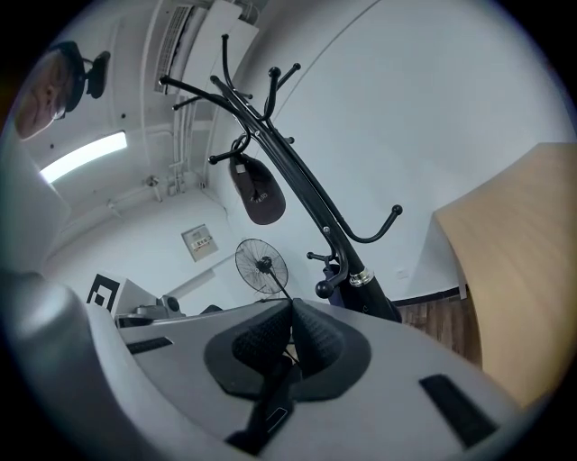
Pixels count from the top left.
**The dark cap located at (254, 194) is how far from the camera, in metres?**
Around 0.482m

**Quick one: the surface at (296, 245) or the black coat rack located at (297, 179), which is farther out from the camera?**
The surface at (296, 245)

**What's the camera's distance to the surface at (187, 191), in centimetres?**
Around 231.1cm

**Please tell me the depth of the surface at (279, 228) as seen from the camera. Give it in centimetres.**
Around 171.5cm

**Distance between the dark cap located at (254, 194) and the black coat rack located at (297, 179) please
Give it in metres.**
Around 0.264m

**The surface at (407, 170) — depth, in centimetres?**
Around 68.1cm

